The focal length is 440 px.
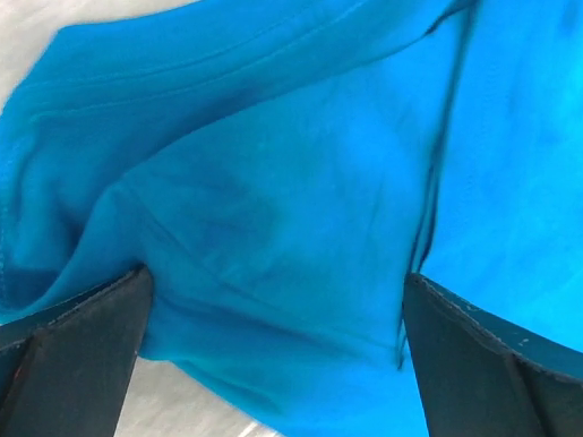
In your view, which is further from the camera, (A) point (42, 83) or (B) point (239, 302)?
(B) point (239, 302)

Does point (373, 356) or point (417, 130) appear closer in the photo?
point (417, 130)

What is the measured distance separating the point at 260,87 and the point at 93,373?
9.5cm

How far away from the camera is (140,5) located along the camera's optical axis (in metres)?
0.121

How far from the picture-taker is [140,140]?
0.444 feet

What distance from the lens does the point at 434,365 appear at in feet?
0.372

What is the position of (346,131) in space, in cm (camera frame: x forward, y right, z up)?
(15.5, 1.9, 3.0)

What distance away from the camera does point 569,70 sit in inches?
6.92

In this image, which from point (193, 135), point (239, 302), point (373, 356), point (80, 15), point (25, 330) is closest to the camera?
point (25, 330)

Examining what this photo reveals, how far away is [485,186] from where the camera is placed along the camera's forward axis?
184 mm

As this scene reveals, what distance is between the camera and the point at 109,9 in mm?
119

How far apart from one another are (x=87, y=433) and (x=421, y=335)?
9.1 centimetres

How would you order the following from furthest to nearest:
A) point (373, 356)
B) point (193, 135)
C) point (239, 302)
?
point (373, 356) > point (239, 302) > point (193, 135)

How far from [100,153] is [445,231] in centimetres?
13.5

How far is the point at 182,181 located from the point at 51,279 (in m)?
0.051

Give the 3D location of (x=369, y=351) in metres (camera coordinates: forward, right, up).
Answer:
(0.192, 0.034, -0.058)

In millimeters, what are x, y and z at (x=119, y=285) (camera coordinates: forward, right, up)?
(127, -49, -19)

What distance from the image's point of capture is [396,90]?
0.156m

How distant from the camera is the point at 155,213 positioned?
143 millimetres

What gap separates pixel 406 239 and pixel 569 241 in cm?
9.7

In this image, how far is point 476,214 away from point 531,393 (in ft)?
0.429

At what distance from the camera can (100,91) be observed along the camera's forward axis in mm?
124
